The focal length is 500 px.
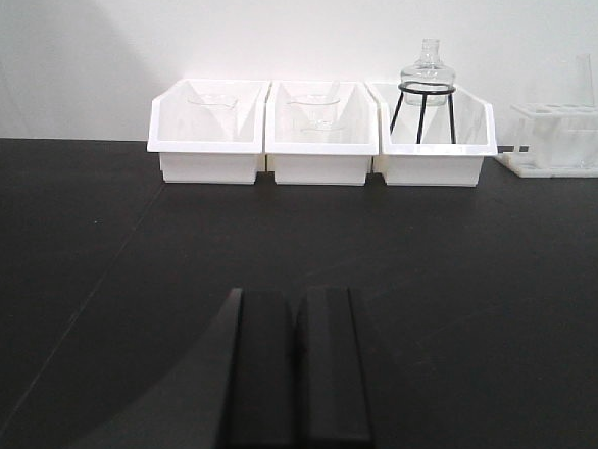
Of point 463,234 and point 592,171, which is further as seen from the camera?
point 592,171

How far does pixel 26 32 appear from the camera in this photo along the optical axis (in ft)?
2.630

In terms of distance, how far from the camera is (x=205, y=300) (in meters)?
0.448

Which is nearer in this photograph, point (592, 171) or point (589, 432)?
point (589, 432)

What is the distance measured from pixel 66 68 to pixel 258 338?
0.873 m

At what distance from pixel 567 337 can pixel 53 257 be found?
18.64 inches

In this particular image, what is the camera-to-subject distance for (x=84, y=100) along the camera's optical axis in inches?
33.71

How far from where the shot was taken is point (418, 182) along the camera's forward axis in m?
0.705

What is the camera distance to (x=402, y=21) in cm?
80.4

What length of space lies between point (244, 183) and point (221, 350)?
0.624m

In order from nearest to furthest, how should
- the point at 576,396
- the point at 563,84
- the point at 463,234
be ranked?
the point at 576,396 < the point at 463,234 < the point at 563,84

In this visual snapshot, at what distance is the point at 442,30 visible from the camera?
2.661 feet

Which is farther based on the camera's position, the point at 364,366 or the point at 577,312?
the point at 577,312

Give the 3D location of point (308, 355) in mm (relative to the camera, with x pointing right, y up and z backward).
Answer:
(2, -23, -89)

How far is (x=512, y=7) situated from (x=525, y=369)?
0.641 meters

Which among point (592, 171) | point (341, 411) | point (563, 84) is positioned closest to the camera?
point (341, 411)

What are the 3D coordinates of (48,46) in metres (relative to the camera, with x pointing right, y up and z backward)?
(-0.409, 0.292, -0.813)

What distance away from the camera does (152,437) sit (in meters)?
0.068

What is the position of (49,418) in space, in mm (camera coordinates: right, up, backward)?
(-157, -122, -326)

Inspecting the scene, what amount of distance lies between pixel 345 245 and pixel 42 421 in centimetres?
32.3

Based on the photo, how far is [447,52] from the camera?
0.829m

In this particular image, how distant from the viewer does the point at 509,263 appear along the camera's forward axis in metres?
0.518

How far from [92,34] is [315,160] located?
439 millimetres
